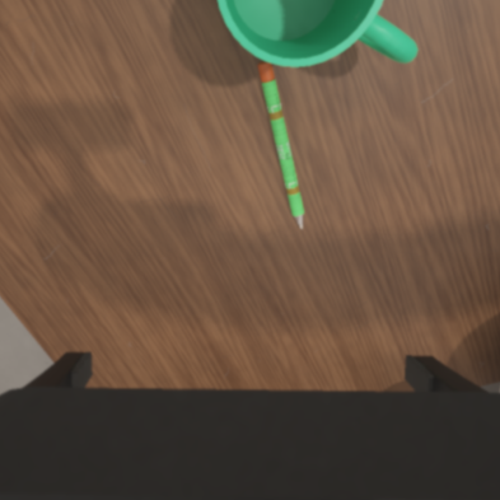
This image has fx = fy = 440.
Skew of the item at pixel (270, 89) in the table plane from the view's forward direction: 14°
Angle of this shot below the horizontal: 60°
